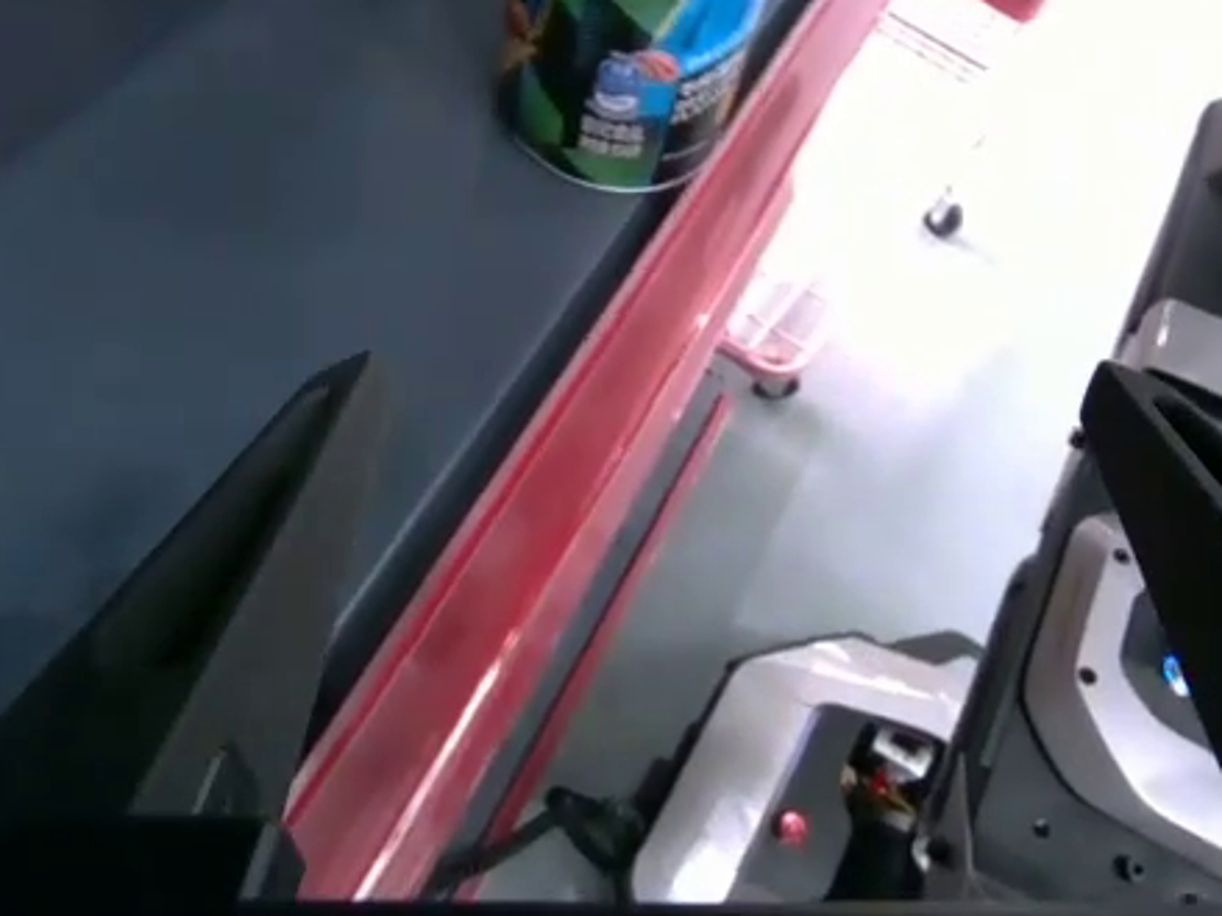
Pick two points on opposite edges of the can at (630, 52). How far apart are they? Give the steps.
Physical size ≈ 6.3 cm
Edges: (508, 52), (744, 52)
Size in pixels = 744 − 508 = 236 px
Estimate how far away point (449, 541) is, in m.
0.206
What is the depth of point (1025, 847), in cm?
34.4
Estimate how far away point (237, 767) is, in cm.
8.6
